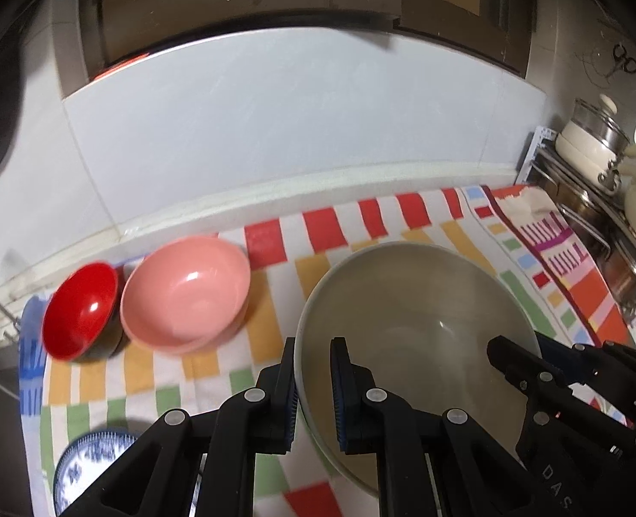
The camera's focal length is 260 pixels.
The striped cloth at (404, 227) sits 330 millimetres from the camera.
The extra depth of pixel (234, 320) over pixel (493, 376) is 73 millimetres.
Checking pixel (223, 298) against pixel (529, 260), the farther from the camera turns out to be pixel (529, 260).
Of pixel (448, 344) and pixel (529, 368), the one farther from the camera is pixel (448, 344).
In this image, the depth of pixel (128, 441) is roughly 128 millimetres.
